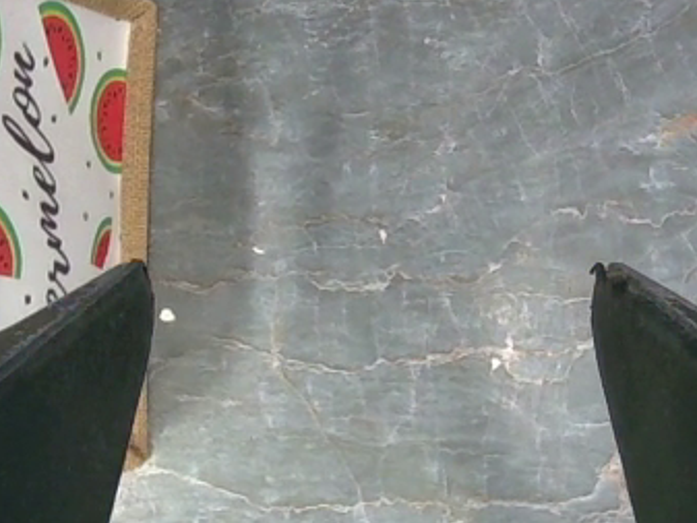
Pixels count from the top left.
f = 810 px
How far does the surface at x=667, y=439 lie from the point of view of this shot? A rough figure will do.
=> Around 11 cm.
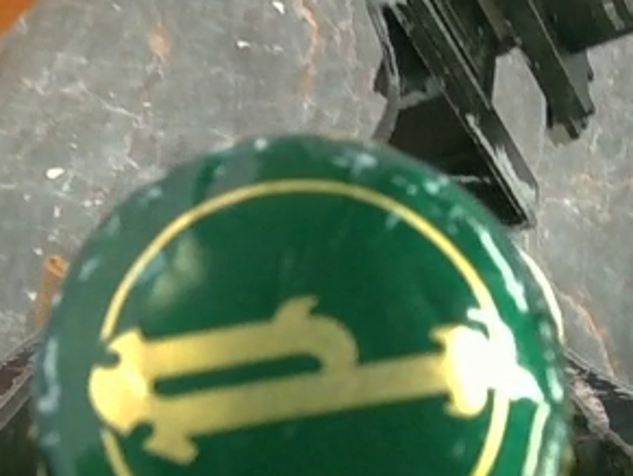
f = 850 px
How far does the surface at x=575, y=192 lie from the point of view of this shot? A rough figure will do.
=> Around 59 cm.
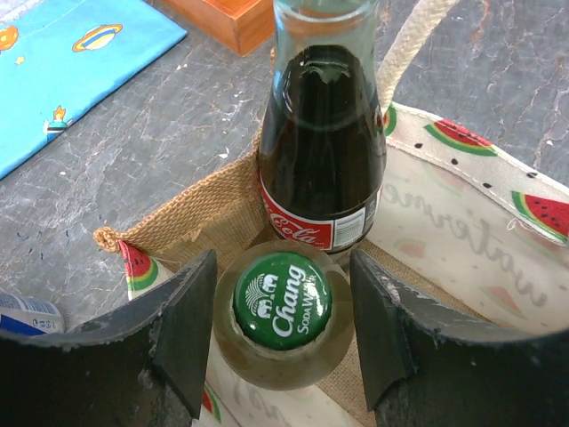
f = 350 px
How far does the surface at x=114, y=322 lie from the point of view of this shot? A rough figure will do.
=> Around 8 cm.
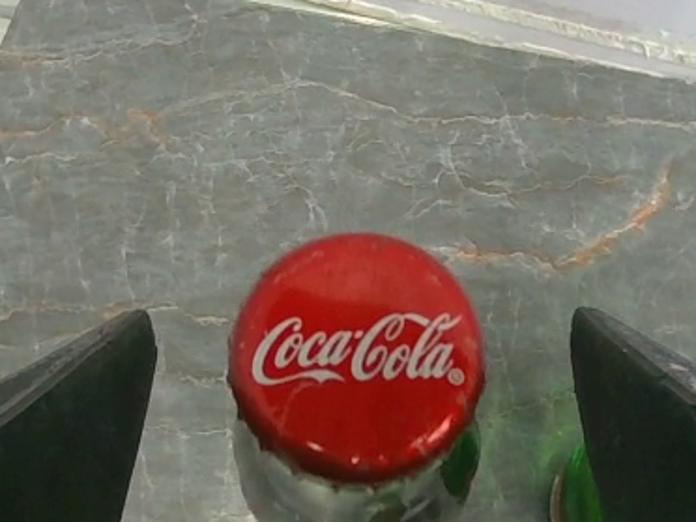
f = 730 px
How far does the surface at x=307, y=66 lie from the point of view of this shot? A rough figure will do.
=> Around 37 cm.
